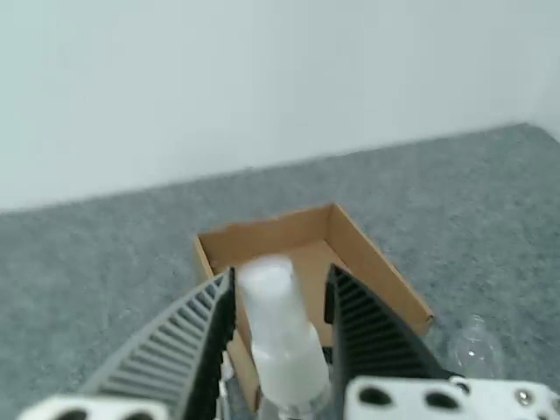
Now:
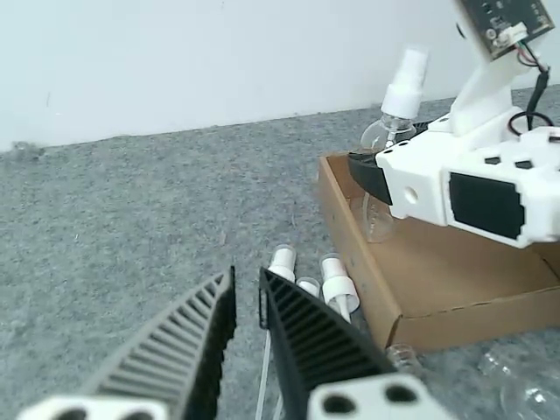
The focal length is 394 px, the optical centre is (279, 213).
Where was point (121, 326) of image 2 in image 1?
out of view
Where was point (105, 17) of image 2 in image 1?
out of view
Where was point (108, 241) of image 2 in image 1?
out of view
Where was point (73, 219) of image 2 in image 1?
out of view
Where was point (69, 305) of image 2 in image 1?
out of view
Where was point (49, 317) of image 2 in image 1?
out of view
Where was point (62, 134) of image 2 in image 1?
out of view
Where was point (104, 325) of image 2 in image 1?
out of view
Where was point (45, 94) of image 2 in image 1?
out of view
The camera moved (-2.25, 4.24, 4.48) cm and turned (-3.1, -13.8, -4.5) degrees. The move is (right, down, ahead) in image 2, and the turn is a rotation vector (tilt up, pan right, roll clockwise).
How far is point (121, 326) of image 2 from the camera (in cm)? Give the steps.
Match in image 1: out of view, so can't triangulate
Estimated depth ≈ 26.6 cm
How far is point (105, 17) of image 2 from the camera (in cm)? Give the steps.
Match in image 1: out of view, so can't triangulate
Estimated depth ≈ 41.3 cm
